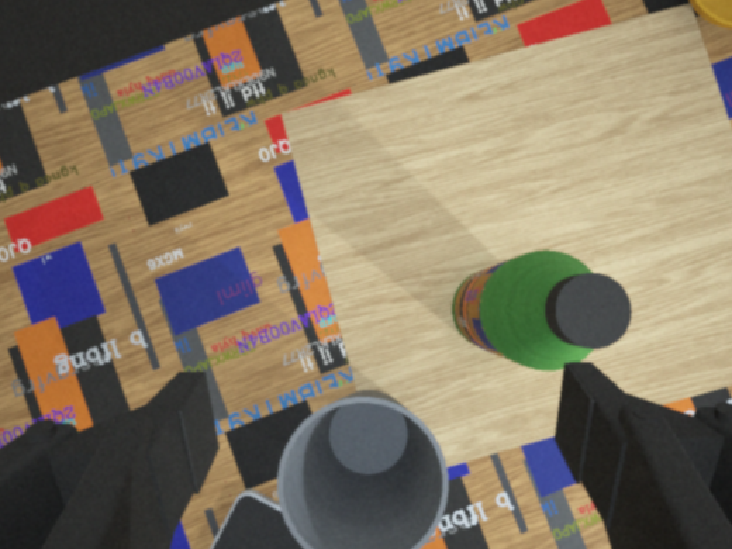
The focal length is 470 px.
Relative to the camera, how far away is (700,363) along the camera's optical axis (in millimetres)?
348

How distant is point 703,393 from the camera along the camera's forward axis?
34.7 centimetres

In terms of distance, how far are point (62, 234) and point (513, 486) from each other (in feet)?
1.28

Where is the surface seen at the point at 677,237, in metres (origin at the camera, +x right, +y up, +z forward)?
(0.240, 0.029, 0.355)

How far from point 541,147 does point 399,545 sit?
0.964ft

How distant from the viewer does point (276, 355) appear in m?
0.36

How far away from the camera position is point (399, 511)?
28.7cm

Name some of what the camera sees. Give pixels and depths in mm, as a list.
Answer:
- cup [362,483]: 333 mm
- bottle [528,310]: 210 mm

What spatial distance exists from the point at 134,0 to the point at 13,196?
4.272 ft

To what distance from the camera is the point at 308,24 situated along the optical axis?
1.241ft

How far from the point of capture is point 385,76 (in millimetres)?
373

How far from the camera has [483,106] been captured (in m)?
0.37

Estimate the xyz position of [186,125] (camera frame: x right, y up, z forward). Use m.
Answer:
(-0.139, 0.115, 0.376)

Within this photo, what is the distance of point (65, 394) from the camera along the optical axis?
364mm

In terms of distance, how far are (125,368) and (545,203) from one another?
1.124 feet

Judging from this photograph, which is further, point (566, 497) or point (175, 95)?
point (175, 95)
